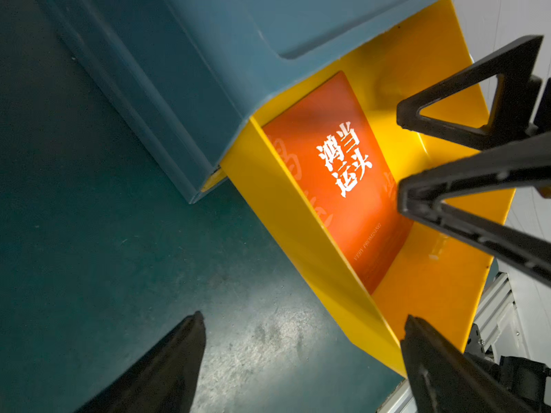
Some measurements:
- the orange postcard forward distance from tips along the approach axis: 4 in
- required lateral move for the orange postcard: right
